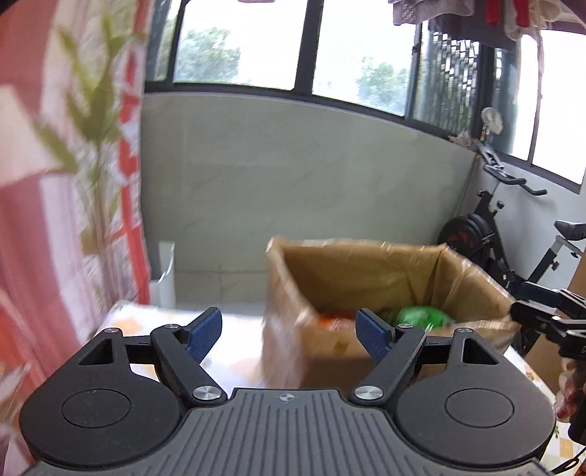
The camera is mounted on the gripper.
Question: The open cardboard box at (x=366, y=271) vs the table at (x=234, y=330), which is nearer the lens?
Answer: the open cardboard box

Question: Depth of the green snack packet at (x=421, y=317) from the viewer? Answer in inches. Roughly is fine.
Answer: 14 in

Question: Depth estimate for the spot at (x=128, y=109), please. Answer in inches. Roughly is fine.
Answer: 20 in

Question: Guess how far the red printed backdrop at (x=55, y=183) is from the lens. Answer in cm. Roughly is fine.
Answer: 30 cm

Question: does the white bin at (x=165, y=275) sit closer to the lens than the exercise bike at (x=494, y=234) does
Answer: yep

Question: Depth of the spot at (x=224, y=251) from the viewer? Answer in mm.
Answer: 1508 mm

